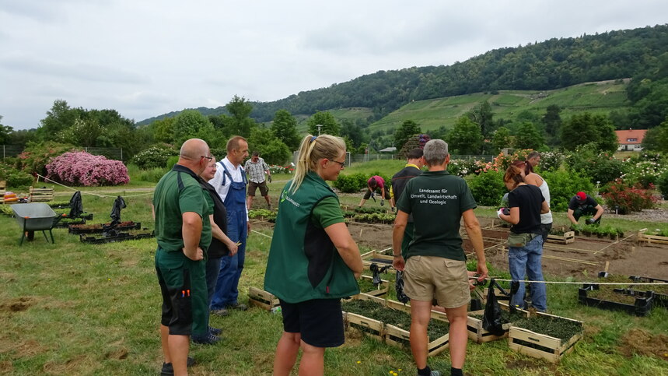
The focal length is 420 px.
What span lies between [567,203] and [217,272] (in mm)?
14242

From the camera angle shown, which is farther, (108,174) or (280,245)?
(108,174)

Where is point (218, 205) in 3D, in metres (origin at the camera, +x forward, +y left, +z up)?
(4.01, 1.10, -0.16)

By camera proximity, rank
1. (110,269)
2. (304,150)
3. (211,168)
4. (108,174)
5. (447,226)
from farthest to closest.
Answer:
(108,174) → (110,269) → (211,168) → (447,226) → (304,150)

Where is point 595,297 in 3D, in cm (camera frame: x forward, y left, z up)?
(556, -345, -145)

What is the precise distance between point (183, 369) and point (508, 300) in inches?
150

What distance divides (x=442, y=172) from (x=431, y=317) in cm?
210

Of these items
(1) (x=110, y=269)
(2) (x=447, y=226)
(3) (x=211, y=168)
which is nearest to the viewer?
(2) (x=447, y=226)

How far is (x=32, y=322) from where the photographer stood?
15.4 ft

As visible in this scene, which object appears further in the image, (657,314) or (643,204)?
(643,204)

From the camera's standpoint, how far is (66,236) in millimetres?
9805

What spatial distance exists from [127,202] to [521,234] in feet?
50.2

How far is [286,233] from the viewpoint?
8.57ft

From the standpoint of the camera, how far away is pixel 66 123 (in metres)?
63.5

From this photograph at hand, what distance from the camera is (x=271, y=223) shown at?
476 inches

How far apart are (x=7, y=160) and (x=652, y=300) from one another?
3237 centimetres

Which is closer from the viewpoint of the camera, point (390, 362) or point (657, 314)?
point (390, 362)

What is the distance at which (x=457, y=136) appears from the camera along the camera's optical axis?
61844 mm

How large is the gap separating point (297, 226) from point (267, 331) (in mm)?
2404

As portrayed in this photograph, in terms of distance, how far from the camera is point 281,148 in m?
42.5

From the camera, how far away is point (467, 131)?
61.4m

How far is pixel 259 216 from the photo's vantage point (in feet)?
42.0

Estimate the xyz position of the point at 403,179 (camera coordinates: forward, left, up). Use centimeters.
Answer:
(501, -83, 10)
